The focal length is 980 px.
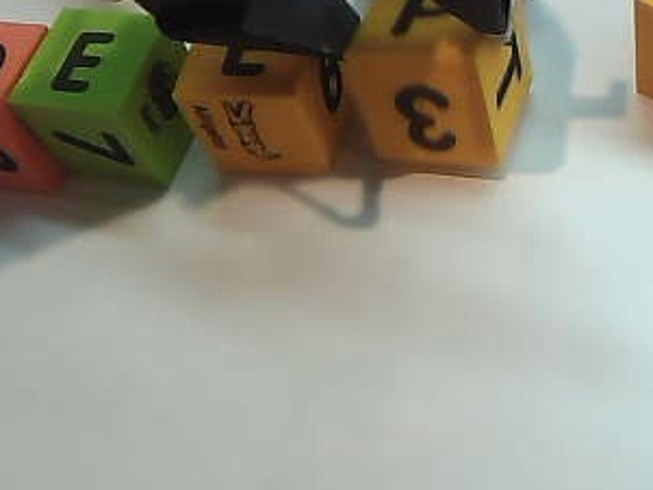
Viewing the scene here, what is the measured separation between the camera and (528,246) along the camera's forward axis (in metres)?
0.353

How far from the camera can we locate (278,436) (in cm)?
34.2

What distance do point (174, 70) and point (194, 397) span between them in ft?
0.442

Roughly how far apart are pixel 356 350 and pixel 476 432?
54mm

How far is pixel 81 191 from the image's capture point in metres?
0.430

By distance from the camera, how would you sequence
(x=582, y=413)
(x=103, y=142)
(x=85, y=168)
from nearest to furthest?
(x=582, y=413) → (x=103, y=142) → (x=85, y=168)

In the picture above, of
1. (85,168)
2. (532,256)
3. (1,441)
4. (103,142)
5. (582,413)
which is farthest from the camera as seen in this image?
(85,168)

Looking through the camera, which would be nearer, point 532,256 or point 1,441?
point 532,256

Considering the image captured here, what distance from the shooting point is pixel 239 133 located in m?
0.384

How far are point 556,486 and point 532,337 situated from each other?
5.3 centimetres

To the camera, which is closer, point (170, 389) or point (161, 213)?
point (170, 389)

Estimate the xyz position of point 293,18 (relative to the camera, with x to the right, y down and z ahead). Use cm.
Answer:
(-1.1, -7.5, 32.6)

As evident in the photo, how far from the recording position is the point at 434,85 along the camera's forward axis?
338 millimetres

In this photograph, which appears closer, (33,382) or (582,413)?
(582,413)

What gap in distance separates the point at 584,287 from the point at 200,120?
6.19 inches

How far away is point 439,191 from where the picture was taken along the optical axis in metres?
0.378

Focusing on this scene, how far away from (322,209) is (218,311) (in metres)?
0.057

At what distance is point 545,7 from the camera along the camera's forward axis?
0.413 m

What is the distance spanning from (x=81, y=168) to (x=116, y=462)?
133 mm

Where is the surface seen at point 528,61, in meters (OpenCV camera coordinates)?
(0.077, -0.070, 0.373)

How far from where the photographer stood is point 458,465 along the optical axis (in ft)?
1.041

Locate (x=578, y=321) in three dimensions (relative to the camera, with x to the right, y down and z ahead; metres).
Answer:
(0.086, 0.026, 0.332)

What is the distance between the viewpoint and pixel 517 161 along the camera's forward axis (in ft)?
1.230
